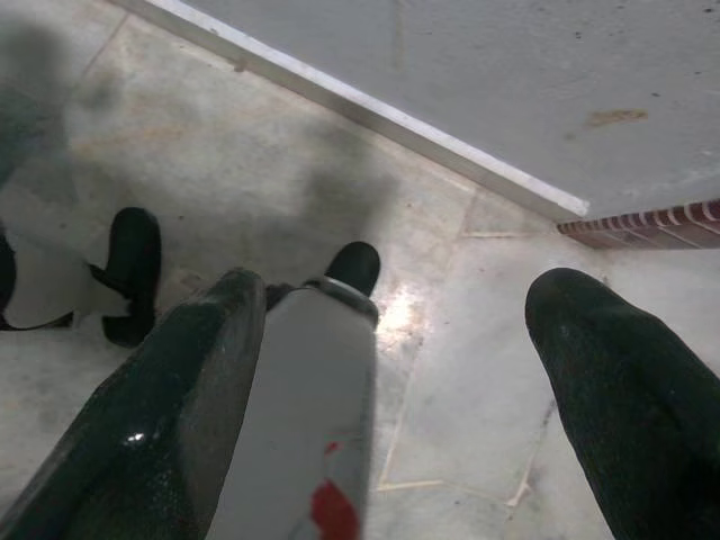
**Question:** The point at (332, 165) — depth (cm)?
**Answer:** The camera sees the point at (332, 165) at a depth of 61.7 cm.

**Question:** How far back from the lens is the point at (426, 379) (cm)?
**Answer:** From where the picture was taken, the point at (426, 379) is about 62.9 cm away.

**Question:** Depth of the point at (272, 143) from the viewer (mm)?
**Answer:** In this image, the depth of the point at (272, 143) is roughly 618 mm.

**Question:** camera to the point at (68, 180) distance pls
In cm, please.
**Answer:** The distance from the camera to the point at (68, 180) is 63.3 cm.

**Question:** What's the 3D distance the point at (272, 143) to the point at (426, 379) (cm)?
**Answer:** Measured in 3D, the distance from the point at (272, 143) to the point at (426, 379) is 39.2 cm.

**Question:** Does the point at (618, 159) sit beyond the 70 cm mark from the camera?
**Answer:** No

